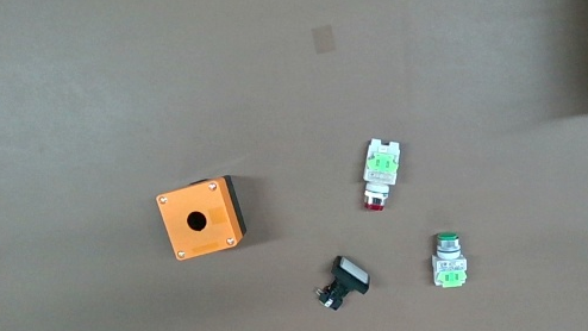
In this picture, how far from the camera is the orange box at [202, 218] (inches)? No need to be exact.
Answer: It's roughly 20 inches from the lens.
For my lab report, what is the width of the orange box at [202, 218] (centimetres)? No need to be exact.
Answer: My estimate is 8 centimetres.
